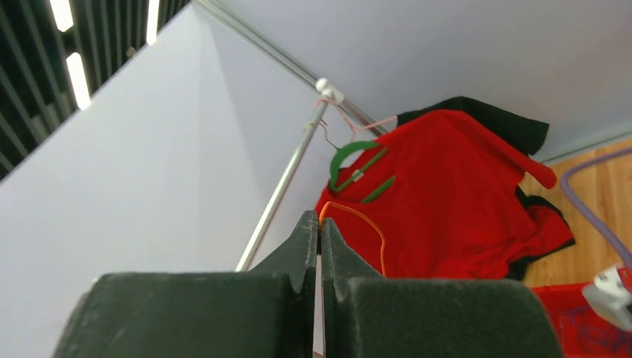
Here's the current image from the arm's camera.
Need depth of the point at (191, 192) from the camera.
0.690 m.
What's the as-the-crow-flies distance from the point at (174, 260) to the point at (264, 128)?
0.380 m.
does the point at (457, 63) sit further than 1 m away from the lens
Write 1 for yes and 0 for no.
0
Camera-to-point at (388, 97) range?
0.906 m.
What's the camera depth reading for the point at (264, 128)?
0.827 m.
